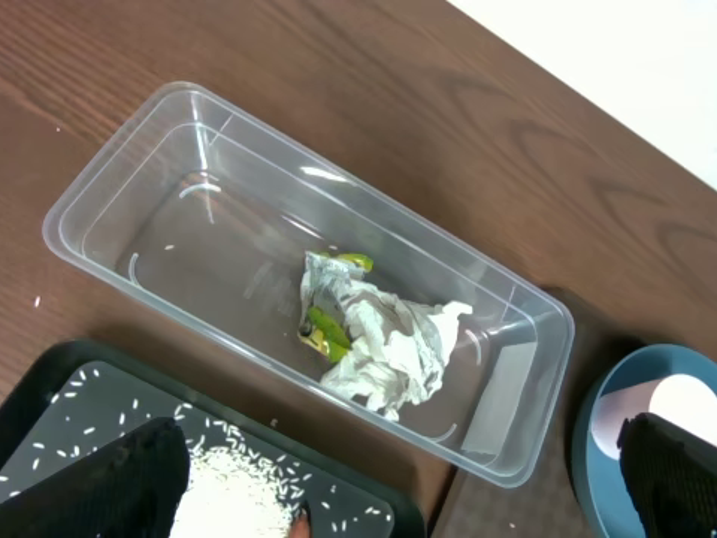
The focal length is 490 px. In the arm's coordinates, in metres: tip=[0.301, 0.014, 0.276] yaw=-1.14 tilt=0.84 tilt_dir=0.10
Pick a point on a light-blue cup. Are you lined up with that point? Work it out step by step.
Light-blue cup: at (657, 360)
Where the gripper would land if lowered vertically: (261, 433)
Offset right in the image ≈ 0.340 m
Offset up in the image ≈ 0.065 m
Image right, in the arm's axes = (cos(yaw), sin(yaw)) = (cos(-1.14), sin(-1.14)) = (0.418, -0.909)
Image up, in the arm's axes = (-sin(yaw), cos(yaw)) = (0.909, 0.418)
Move = offset right * image right + offset up * image up = 0.340 * (0.418, -0.909) + 0.065 * (0.909, 0.418) = (0.201, -0.282) m
Goal = tip + move = (0.301, 0.014) + (0.201, -0.282) = (0.502, -0.268) m
Distance to move = sqrt(0.201^2 + (-0.282)^2) = 0.346 m
Lined up (within 0.02 m)? 0.346 >= 0.02, so no
